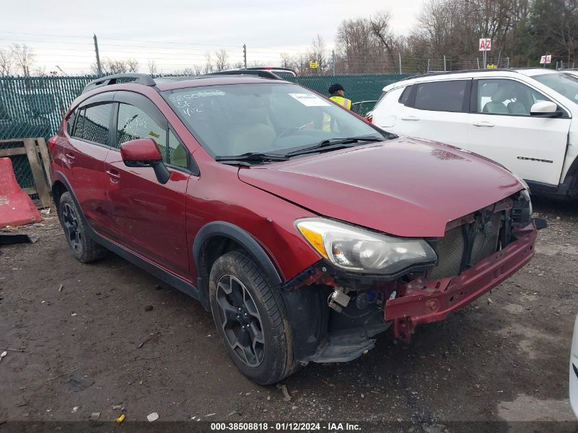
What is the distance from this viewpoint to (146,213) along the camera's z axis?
11.2ft

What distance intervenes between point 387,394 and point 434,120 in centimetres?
480

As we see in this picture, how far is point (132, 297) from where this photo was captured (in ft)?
13.9

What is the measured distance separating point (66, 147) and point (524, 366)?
14.5ft

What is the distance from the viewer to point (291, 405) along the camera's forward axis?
8.72 feet

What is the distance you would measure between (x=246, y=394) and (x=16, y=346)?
1.93 m

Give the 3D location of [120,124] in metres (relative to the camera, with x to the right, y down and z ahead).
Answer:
(-1.39, -0.75, 3.89)

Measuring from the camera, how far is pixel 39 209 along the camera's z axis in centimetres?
779

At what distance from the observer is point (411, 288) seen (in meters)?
2.27

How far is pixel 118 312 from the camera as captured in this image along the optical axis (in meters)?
3.96

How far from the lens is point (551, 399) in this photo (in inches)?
101

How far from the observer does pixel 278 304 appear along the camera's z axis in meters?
2.48

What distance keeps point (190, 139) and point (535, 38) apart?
146ft

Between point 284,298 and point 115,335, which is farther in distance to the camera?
point 115,335

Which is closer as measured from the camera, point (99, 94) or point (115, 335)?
point (115, 335)

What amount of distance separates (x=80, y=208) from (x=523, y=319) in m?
4.02

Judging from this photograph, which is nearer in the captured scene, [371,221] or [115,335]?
[371,221]

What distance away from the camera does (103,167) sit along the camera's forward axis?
3926mm

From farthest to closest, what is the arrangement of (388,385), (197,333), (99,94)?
(99,94)
(197,333)
(388,385)

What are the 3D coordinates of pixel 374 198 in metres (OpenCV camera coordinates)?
(0.43, -0.09, 2.35)

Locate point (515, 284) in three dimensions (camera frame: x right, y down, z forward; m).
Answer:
(1.91, 0.57, 3.97)

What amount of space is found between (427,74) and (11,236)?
20.3ft

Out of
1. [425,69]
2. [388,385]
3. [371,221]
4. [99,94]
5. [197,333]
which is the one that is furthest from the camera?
[425,69]
